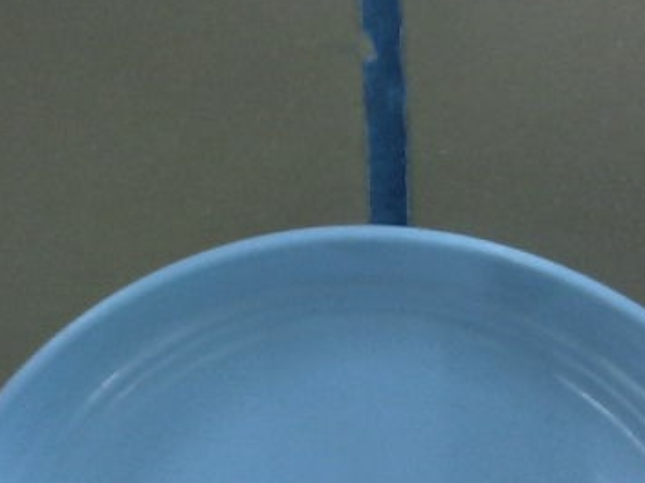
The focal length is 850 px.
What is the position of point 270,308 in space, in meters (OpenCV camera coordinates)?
(-0.011, 0.014, 0.180)

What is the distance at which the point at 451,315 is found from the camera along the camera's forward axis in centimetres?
17.9

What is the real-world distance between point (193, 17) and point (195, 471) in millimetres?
104

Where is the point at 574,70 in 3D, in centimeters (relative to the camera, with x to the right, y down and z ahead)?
(5.6, -3.8, 18.7)

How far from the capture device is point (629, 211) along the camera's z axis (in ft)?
0.611

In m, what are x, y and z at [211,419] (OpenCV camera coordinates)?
(-0.025, 0.040, 0.189)

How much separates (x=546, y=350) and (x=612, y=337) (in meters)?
0.014

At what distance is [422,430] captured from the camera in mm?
187

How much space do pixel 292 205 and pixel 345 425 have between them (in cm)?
5.1

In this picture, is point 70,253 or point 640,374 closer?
point 640,374

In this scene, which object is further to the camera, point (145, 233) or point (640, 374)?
point (145, 233)

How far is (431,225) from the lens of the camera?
0.624 ft

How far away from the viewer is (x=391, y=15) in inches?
7.54

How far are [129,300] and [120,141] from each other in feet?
0.142

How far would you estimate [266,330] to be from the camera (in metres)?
0.183

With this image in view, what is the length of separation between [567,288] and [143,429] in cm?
9.6

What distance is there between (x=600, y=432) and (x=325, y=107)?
0.307 feet

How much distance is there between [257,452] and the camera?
7.48 inches

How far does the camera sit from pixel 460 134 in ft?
0.622

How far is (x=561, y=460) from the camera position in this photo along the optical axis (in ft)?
0.602
